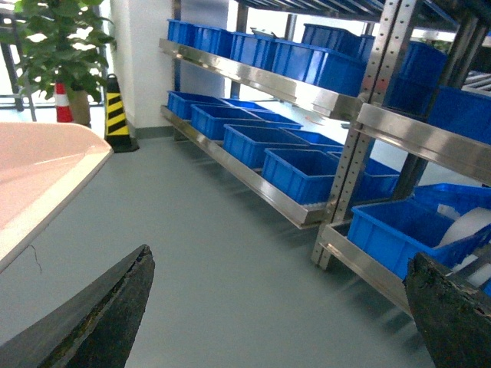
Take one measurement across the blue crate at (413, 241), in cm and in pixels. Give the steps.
Actual size ~ 50.9 cm
Opposite edges: (353, 219), (463, 259)
Size in pixels = sqrt((463 - 353)**2 + (259 - 219)**2) = 117 px
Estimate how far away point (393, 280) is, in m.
1.165
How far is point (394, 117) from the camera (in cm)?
107.6
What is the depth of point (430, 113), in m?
1.486
